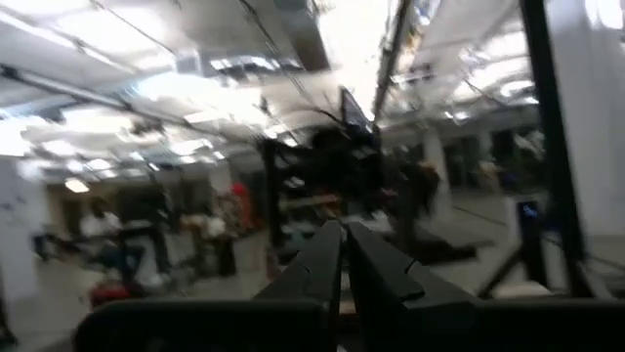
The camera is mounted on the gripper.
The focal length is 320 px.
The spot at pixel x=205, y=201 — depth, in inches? about 170.0 in
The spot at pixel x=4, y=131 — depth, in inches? about 146.1 in
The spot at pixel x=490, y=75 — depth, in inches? about 151.8 in
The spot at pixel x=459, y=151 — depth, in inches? about 158.9 in
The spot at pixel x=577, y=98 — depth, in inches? about 118.2 in
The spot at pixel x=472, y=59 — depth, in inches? about 153.8 in
